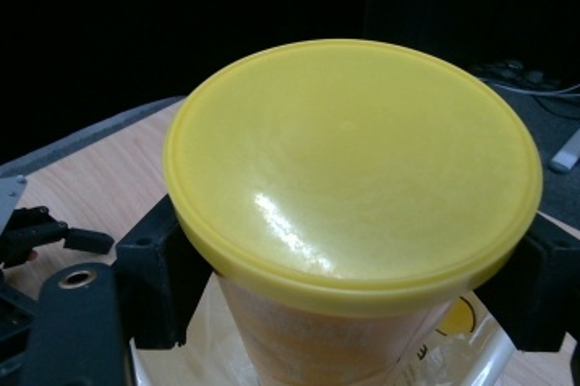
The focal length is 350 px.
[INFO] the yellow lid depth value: 2.8 inches.
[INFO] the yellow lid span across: 2.9 inches.
